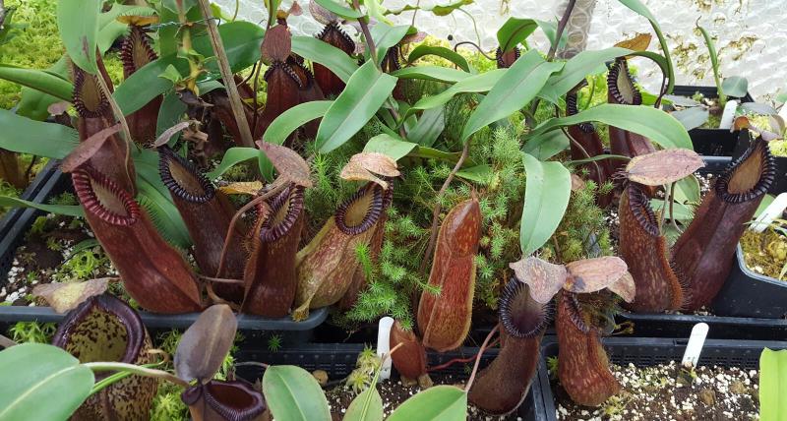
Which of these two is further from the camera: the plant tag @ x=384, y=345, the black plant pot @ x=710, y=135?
black plant pot
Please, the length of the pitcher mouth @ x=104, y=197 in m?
0.073
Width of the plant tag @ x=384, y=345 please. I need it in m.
0.013
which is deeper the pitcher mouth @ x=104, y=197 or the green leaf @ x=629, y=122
green leaf
